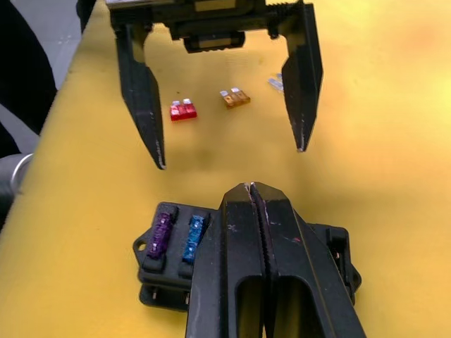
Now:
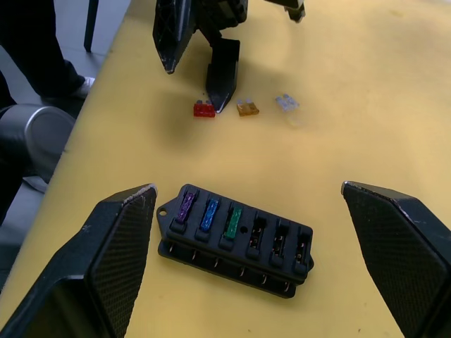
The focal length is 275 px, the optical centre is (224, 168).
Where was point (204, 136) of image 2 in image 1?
[186, 143]
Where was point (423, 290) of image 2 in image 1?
on the gripper
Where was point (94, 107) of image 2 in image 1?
[55, 137]
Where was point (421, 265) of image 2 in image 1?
on the gripper
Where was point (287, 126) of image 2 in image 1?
hidden
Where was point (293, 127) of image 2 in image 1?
hidden
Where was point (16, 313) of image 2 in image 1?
on the gripper
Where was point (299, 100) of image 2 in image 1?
hidden
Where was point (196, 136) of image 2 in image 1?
[177, 145]
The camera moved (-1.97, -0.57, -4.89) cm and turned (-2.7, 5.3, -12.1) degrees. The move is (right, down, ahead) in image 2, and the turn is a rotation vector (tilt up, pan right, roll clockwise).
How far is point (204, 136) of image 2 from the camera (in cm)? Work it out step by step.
Same point in image 1: (186, 143)
Lens distortion: small
Corrected for the turn = (186, 143) rotated by (2.7, -5.3, 12.1) degrees = (167, 119)
Shift in x = 167 − 204 = -37 px
Pixels from centre = 167 − 224 = -57 px
Depth = (focal length × move right − pixels from centre × move ahead) ÷ shift = (275 × (-1.97) − (-57) × (-4.89)) ÷ (-37) = (-541.75 − 278.73) ÷ (-37) = -820.48 ÷ (-37) = 22.2 cm
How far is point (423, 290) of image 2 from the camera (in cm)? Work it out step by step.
Same point in image 1: it moves with the camera, so can't triangulate
Estimated depth ≈ 6.3 cm
